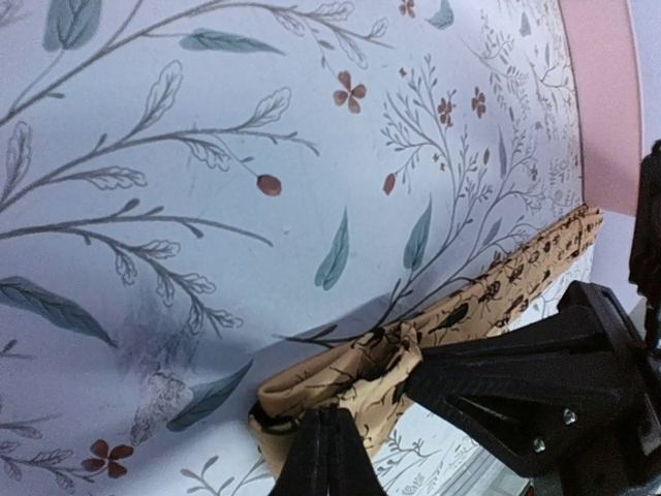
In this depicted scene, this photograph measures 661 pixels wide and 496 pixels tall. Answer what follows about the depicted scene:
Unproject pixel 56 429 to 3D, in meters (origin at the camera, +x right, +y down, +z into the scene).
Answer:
(-0.069, 0.047, 0.063)

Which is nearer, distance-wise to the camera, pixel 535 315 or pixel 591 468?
pixel 591 468

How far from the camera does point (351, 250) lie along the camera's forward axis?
0.389ft

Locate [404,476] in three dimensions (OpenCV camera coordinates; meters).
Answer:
(0.047, 0.142, 0.179)

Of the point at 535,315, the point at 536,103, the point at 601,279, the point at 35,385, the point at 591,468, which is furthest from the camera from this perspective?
the point at 601,279

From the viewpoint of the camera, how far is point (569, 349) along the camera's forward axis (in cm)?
11.1

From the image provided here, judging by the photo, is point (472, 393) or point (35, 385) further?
point (472, 393)

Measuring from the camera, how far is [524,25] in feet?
0.66

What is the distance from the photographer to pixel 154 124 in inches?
2.83

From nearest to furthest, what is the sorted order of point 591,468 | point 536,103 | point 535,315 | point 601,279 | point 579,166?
1. point 591,468
2. point 536,103
3. point 535,315
4. point 579,166
5. point 601,279

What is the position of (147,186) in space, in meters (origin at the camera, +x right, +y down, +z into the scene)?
(-0.042, -0.013, 0.074)

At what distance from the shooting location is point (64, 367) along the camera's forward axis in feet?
0.21

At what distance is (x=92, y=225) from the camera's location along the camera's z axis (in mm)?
66

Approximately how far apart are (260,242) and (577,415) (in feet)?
0.41

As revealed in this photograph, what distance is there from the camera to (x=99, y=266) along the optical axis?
69 mm

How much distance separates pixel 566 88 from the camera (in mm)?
290

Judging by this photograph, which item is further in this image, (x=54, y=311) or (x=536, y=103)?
(x=536, y=103)

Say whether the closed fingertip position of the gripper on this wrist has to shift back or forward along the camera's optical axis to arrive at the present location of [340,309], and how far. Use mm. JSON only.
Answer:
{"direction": "forward", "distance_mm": 25}

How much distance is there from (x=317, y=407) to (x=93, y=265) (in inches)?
2.84

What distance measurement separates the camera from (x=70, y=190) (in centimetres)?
6.2

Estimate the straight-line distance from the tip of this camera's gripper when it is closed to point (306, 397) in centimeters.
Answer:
1.0

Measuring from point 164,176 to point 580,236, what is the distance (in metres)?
0.43

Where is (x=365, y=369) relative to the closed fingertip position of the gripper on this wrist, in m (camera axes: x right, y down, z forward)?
(0.012, -0.010, 0.019)

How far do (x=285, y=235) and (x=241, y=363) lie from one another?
40mm

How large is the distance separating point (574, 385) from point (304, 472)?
9.1 cm

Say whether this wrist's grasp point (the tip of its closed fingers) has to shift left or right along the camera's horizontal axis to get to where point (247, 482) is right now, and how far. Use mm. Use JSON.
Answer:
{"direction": "left", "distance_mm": 29}

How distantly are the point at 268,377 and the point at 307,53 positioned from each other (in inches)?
3.93
